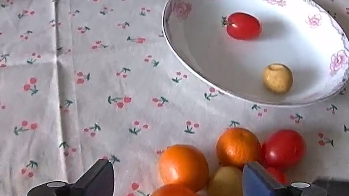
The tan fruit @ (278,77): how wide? To grasp the tan fruit @ (278,77), the gripper must open about 2.6 cm.
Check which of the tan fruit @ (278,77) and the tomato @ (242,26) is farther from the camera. Between the tan fruit @ (278,77) and the tomato @ (242,26), the more distant from the lens is the tomato.
